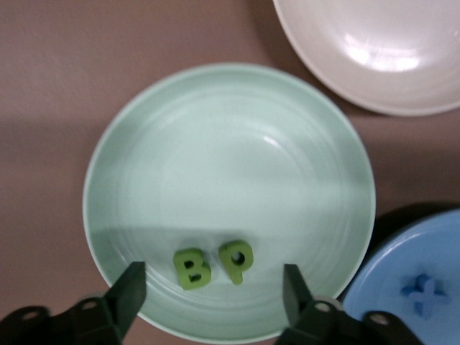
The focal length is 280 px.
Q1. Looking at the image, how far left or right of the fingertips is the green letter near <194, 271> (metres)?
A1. It comes to 0.018 metres to the left.

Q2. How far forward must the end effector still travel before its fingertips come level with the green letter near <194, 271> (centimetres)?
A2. Still 4.4 centimetres.

